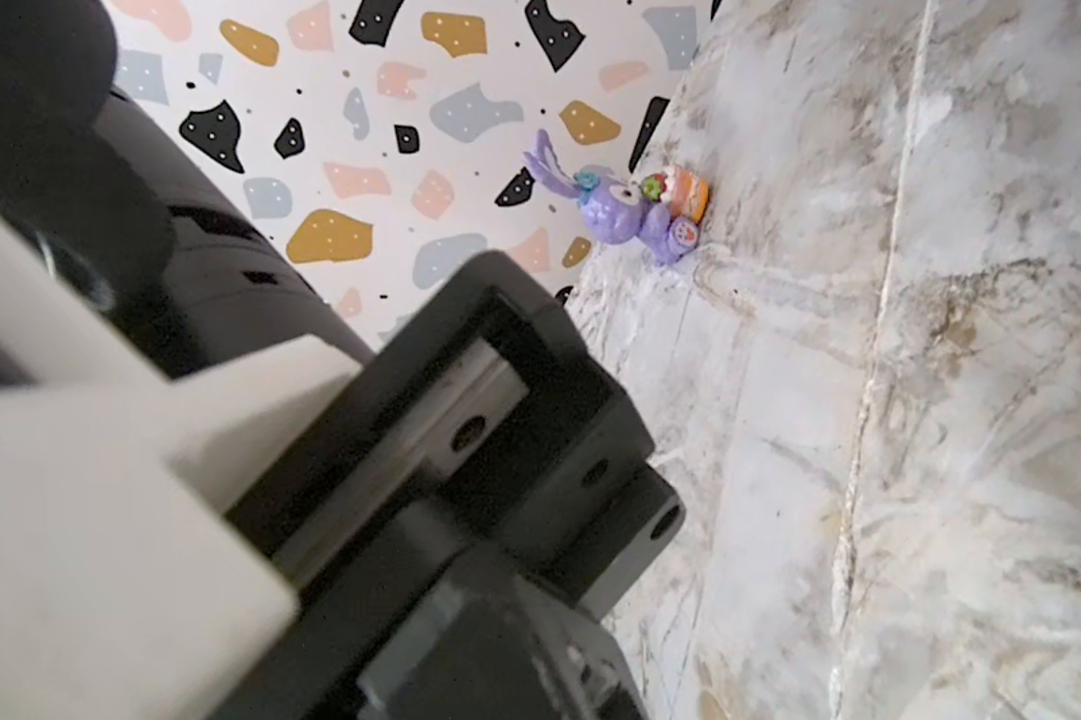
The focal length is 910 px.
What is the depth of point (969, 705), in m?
0.219
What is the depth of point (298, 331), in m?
0.138
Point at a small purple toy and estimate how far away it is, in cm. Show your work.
Location: (653, 207)
Endpoints: (536, 180), (700, 225)
Apparent size = sqrt((700 - 536)^2 + (225 - 180)^2) = 170 px
Actual size: about 8.2 cm
Depth = focal length * actual size / apparent size = 910 * 8.2 / 170 = 43.9 cm
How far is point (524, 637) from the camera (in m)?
0.099
